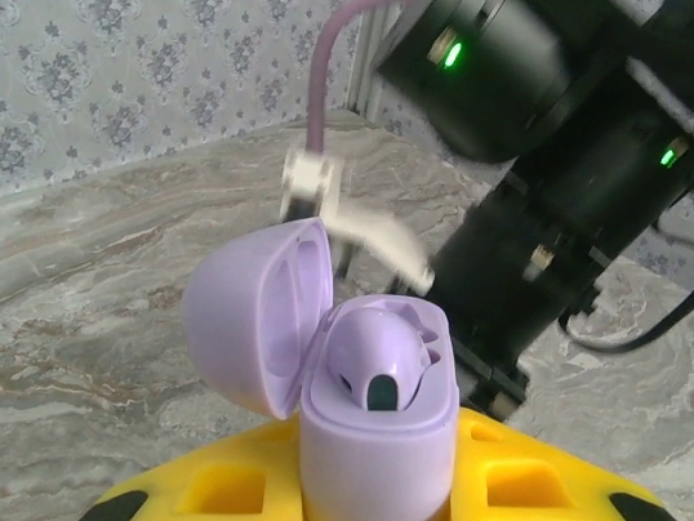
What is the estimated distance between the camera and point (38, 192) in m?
0.52

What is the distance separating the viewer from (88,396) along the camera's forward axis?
0.35 m

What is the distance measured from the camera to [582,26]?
157 mm

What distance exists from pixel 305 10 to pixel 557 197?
635mm

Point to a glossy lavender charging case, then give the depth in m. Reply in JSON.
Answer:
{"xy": [376, 457], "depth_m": 0.056}

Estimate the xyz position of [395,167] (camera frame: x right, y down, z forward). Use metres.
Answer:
(0.068, -0.131, 0.707)

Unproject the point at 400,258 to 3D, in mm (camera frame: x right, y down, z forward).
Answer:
(21, -1, 202)

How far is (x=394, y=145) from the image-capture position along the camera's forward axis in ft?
2.50

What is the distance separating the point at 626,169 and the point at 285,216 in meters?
0.13

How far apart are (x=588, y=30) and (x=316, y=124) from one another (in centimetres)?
10.2

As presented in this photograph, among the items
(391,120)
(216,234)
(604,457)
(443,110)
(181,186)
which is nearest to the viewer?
(443,110)

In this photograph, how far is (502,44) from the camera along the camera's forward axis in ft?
0.51

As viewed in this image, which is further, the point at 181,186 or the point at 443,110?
the point at 181,186

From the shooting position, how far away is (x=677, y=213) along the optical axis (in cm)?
63.8

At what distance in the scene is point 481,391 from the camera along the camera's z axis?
18.4cm

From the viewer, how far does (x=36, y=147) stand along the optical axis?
53.0 cm

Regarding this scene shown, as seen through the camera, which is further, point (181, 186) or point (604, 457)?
point (181, 186)
